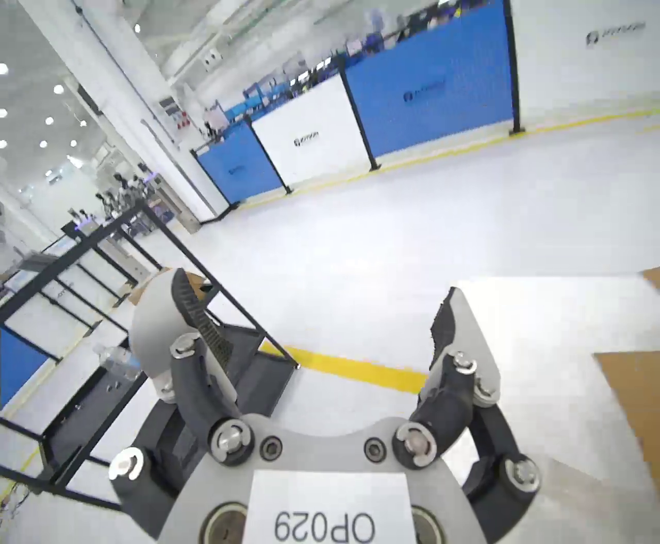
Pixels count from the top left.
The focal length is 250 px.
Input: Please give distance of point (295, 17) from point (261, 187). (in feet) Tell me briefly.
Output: Somewhere around 7.8 feet.
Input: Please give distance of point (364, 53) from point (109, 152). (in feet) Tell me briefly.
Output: Somewhere around 15.9 feet.
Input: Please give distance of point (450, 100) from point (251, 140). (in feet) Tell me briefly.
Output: Somewhere around 8.2 feet.
